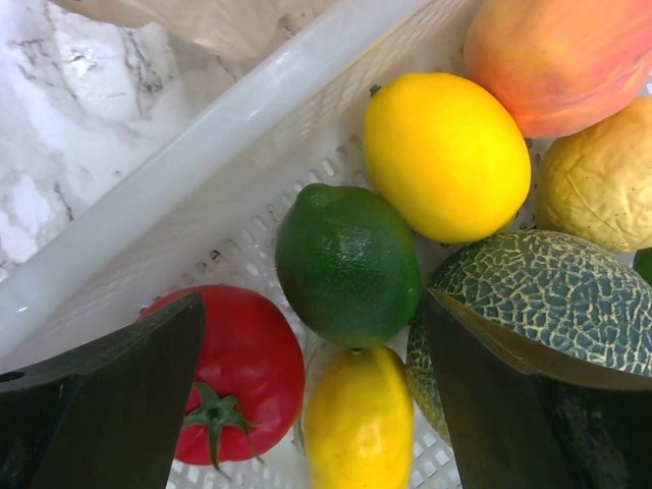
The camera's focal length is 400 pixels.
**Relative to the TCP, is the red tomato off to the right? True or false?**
False

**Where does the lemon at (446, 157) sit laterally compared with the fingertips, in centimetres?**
Right by 5.3 centimeters

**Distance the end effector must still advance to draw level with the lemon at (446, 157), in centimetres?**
4.7 centimeters

